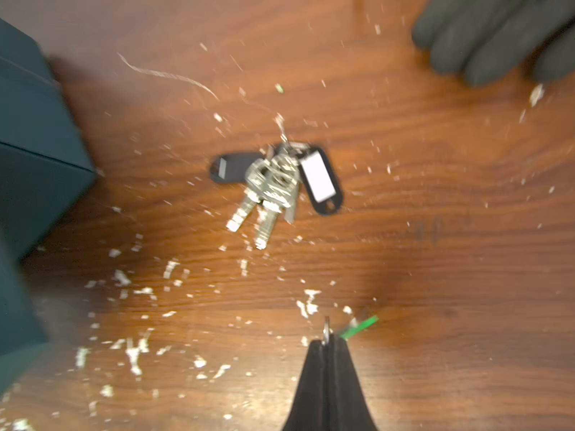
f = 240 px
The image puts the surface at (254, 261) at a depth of 18.1cm.
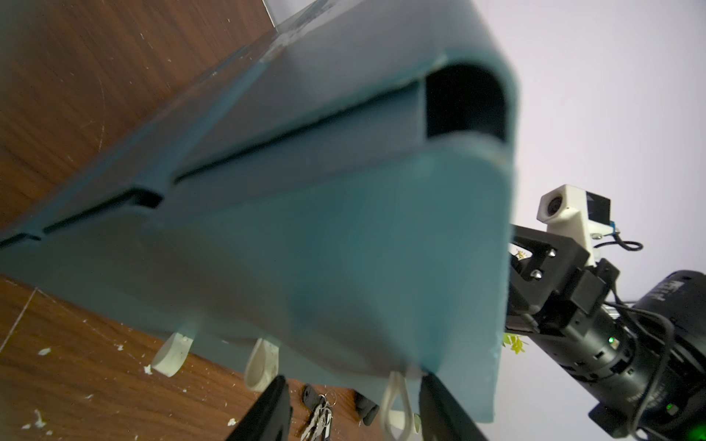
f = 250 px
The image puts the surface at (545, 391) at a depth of 59.6cm.
